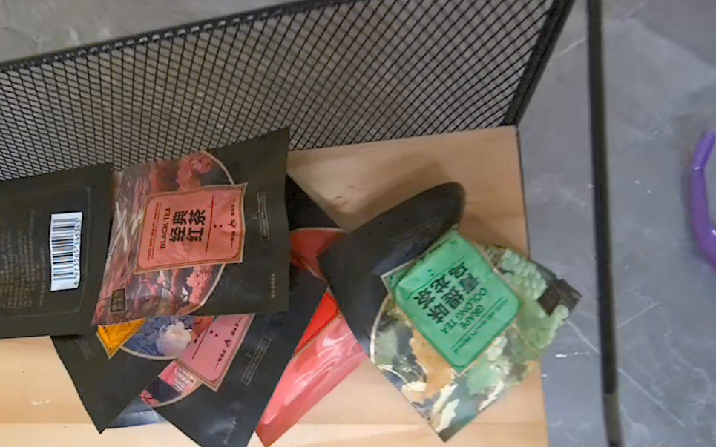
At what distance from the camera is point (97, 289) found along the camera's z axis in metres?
0.214

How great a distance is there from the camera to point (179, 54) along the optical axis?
172 millimetres

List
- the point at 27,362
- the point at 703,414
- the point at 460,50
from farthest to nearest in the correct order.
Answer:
the point at 703,414, the point at 27,362, the point at 460,50

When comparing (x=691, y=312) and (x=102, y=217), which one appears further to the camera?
(x=691, y=312)

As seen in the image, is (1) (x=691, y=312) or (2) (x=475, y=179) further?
(1) (x=691, y=312)

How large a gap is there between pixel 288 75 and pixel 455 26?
0.192 feet

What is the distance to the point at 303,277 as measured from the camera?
21.1 centimetres

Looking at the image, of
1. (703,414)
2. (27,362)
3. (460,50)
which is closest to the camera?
(460,50)

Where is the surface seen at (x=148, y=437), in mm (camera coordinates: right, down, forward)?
(-96, 92, 209)

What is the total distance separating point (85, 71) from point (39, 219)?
0.096 meters

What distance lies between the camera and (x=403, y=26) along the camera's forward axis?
7.00 inches

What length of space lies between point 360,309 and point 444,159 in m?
0.074

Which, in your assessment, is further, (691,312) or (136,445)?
(691,312)

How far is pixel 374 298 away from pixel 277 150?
0.241ft

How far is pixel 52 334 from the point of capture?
0.688 feet

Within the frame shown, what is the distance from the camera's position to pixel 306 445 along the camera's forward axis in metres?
0.208

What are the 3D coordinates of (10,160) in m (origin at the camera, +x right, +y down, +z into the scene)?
(-0.173, -0.030, 0.222)

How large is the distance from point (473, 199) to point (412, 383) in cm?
7.7

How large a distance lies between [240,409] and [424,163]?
0.128 metres

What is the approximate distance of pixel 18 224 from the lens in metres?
0.229

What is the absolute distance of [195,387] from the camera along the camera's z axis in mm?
200

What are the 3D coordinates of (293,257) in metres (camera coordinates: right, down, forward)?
(-0.029, 0.014, 0.216)

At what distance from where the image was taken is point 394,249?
0.211 metres
